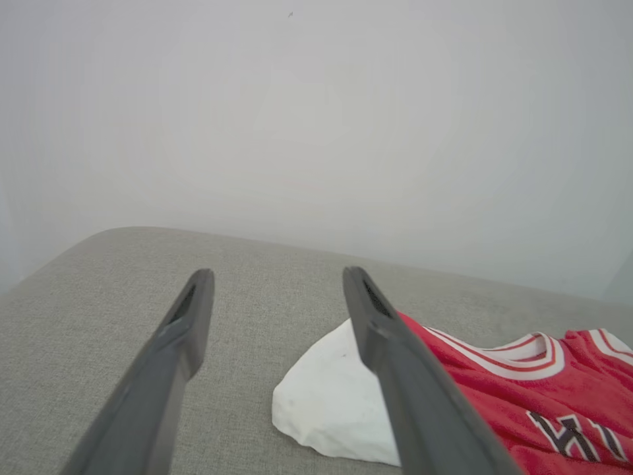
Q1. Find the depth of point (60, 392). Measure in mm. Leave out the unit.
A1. 221

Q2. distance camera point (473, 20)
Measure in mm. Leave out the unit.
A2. 536

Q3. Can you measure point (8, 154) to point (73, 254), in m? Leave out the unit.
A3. 0.417

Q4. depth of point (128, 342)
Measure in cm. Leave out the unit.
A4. 27.4

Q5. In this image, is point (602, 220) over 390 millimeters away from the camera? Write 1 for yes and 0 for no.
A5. 1

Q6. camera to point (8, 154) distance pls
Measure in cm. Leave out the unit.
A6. 58.6

